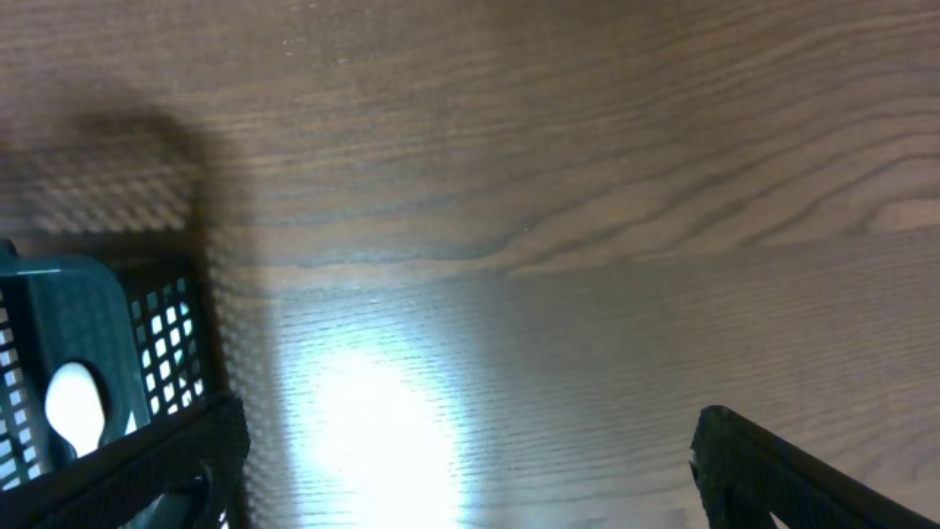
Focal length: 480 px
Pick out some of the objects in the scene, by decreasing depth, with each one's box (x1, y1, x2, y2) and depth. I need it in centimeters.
white spoon: [46, 363, 104, 457], 29.3 cm
dark green plastic basket: [0, 242, 220, 494], 21.8 cm

